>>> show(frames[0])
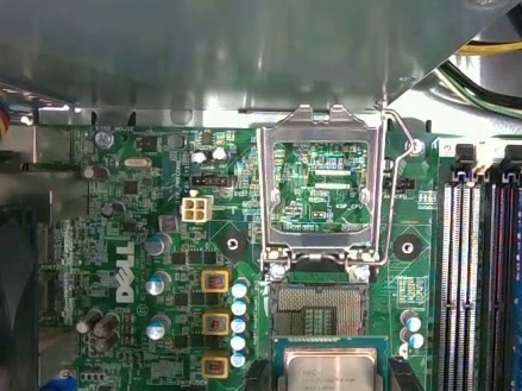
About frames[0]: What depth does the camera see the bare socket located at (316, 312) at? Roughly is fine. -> 197 mm
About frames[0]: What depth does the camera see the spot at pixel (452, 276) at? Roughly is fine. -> 193 mm
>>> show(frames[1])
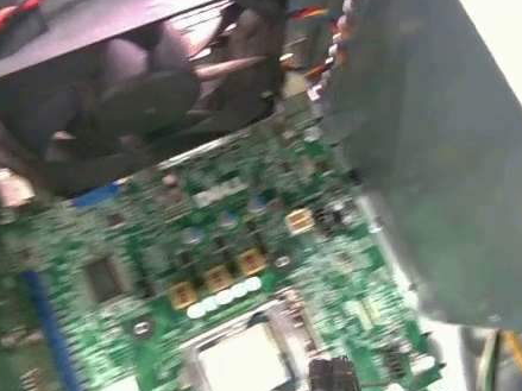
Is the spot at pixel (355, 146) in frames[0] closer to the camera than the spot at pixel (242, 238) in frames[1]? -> yes
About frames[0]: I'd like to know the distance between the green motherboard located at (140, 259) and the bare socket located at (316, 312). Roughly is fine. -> 79 mm
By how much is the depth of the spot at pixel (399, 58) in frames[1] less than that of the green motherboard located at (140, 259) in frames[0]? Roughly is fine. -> 49 mm
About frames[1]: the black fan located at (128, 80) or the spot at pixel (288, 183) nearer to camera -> the black fan located at (128, 80)
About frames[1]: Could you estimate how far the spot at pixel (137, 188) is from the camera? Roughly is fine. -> 241 mm
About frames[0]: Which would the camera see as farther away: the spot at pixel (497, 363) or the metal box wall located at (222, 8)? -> the spot at pixel (497, 363)
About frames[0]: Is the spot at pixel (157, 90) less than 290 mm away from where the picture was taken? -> yes
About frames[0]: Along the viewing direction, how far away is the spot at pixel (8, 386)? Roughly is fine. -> 155 mm
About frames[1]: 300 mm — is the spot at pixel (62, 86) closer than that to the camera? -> yes
